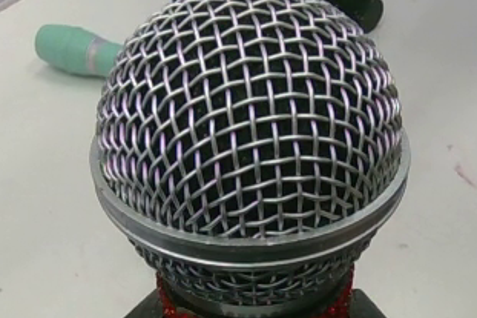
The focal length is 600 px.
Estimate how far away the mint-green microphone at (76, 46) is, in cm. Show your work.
Physical size ≈ 4.4 cm
Endpoints: (66, 70), (84, 30)
Size in pixels = √((84 - 66)² + (70 - 30)²) = 44 px
Depth = focal length × physical size / size in pixels = 600 × 4.4 / 44 = 60.0 cm
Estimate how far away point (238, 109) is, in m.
0.085
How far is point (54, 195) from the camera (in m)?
0.517
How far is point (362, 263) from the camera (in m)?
0.473
